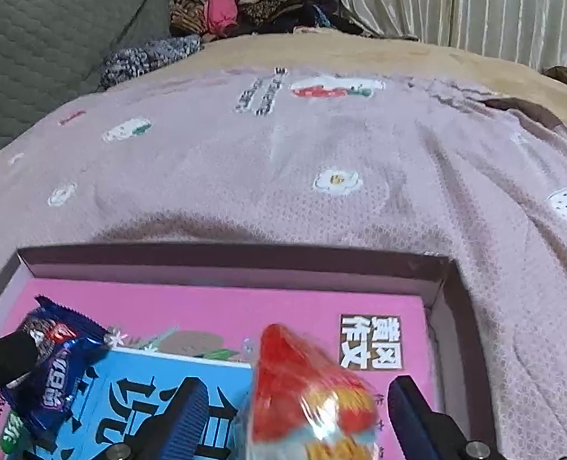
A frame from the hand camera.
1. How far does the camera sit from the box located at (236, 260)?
It's 0.189 m away.
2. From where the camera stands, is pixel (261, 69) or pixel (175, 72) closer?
The closer one is pixel (261, 69).
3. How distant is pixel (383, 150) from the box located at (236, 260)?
Approximately 0.182 m.
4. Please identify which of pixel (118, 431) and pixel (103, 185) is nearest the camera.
The closer one is pixel (118, 431).
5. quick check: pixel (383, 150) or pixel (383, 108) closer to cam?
Looks like pixel (383, 150).
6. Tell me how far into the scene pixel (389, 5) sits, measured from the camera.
Estimated at 1.804 m.
